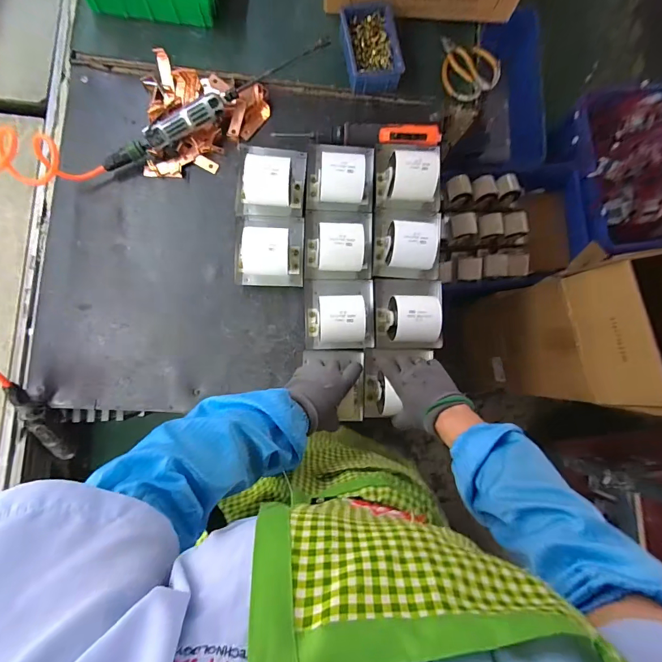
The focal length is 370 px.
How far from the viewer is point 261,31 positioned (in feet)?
2.293

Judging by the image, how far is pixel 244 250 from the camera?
0.578m

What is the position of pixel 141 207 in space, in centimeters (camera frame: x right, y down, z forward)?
(-34.2, -22.3, 66.8)

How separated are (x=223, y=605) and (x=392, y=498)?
25.3 centimetres

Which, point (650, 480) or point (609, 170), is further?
point (609, 170)

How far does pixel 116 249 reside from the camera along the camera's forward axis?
0.662 meters

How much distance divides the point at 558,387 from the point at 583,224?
2.472 feet

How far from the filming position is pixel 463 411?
0.482 metres

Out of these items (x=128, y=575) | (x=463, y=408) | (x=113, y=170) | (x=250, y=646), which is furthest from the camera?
(x=113, y=170)

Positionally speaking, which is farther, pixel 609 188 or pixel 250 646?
pixel 609 188

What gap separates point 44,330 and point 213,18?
643mm

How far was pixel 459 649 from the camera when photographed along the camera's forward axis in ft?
0.562

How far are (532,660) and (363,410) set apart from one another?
45.4cm

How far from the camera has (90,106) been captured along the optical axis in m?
0.680

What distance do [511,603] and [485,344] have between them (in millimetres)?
1243

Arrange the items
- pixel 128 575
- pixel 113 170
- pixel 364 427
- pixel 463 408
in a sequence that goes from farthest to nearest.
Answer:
pixel 364 427, pixel 113 170, pixel 463 408, pixel 128 575

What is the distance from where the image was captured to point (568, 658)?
0.181 meters

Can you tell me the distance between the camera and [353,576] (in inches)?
8.10

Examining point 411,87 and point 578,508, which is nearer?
point 578,508

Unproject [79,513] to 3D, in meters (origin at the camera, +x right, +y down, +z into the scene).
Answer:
(-0.171, 0.124, 0.252)

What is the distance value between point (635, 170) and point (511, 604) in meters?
1.572

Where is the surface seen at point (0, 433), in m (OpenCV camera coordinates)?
(-0.566, 0.176, 0.634)

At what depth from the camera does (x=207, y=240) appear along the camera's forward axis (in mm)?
677
